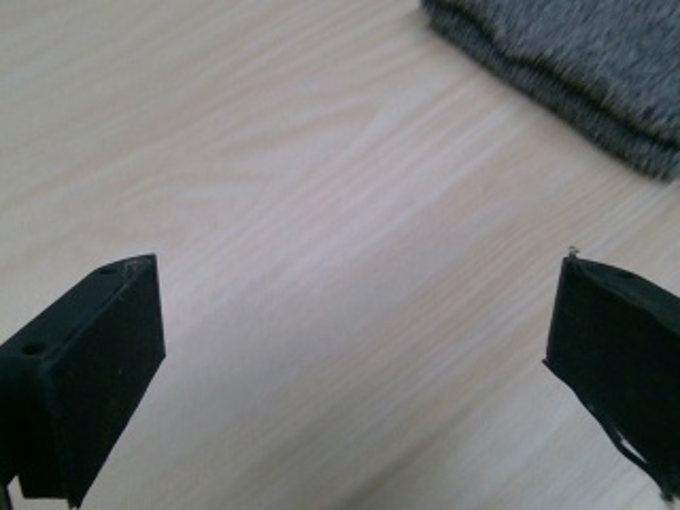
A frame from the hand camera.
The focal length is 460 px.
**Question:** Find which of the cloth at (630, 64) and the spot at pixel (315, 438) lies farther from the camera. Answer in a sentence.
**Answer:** I'd go with the cloth at (630, 64).

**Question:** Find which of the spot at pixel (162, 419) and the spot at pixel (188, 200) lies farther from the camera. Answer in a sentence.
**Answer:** I'd go with the spot at pixel (188, 200).

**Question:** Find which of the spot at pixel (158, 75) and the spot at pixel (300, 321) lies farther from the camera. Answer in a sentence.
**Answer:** I'd go with the spot at pixel (158, 75).

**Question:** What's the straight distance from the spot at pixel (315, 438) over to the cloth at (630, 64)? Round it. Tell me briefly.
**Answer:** Best guess: 18 centimetres.

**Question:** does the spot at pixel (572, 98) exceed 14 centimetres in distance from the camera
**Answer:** yes

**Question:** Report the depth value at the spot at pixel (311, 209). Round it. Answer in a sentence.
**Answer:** It's 18 centimetres away.

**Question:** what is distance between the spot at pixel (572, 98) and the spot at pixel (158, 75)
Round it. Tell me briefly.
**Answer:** Best guess: 18 centimetres.

